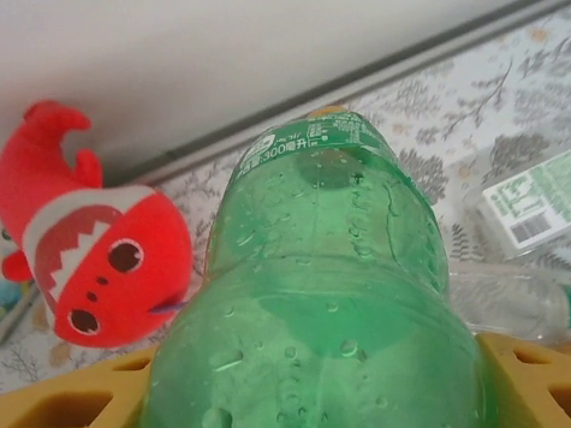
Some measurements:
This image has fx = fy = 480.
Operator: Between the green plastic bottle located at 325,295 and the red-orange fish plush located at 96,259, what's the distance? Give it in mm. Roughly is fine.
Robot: 311
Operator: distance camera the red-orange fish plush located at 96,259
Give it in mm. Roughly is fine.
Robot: 348
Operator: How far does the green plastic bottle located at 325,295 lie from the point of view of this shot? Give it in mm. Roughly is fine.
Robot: 70
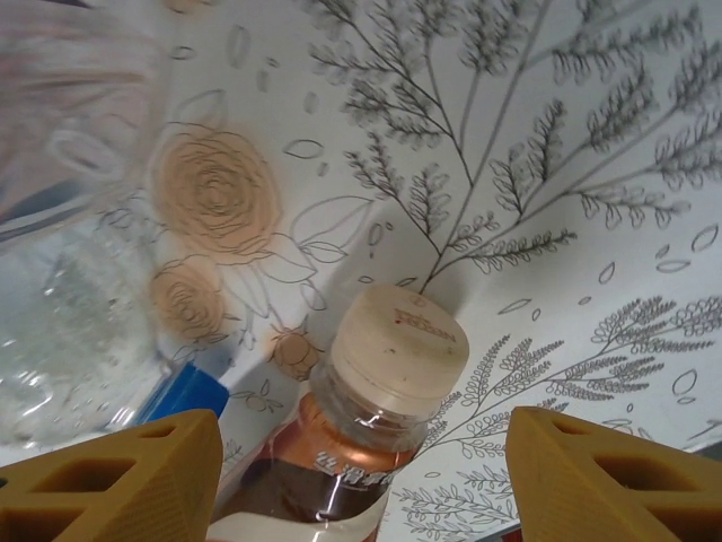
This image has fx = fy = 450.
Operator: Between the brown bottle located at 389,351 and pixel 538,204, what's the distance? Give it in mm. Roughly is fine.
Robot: 50
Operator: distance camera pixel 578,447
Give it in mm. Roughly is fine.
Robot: 73
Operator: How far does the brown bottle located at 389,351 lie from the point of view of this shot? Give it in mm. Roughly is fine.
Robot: 99
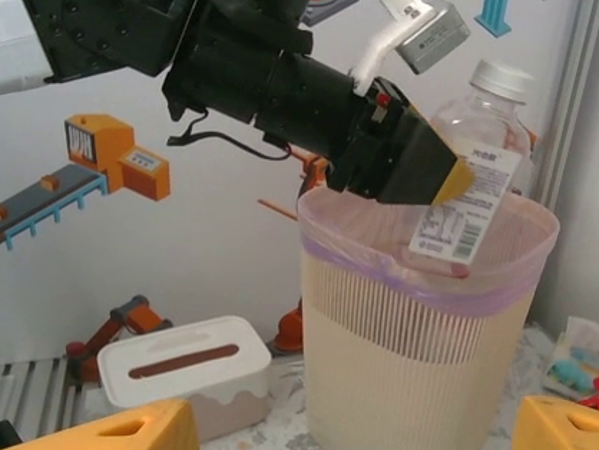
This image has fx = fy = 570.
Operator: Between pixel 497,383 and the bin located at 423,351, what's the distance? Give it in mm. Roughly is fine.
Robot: 132
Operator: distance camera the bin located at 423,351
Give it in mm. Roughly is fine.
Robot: 517
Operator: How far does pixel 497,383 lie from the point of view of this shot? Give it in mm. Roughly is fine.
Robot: 588
